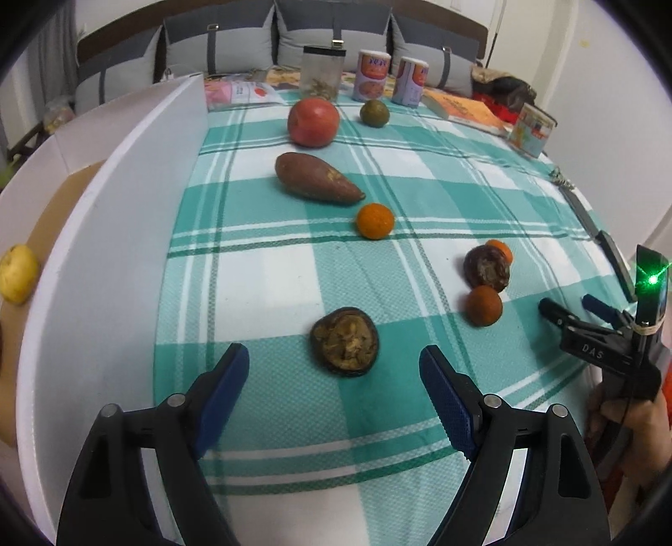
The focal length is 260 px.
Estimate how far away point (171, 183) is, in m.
0.197
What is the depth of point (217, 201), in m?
0.231
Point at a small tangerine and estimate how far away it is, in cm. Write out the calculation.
Position in the image: (375, 221)
Edge pixels: (354, 221), (395, 221)
Apparent span = 395 - 354 = 41 px
True span ≈ 3.3 cm
Distance from the camera = focal length * true span / apparent span = 260 * 3.3 / 41 = 20.9 cm
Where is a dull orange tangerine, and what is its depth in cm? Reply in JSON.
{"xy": [484, 305], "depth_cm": 16.6}
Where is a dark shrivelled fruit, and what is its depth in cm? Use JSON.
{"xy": [345, 347], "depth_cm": 14.0}
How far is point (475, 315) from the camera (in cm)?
17.2
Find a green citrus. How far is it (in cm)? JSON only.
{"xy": [374, 112], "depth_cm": 34.5}
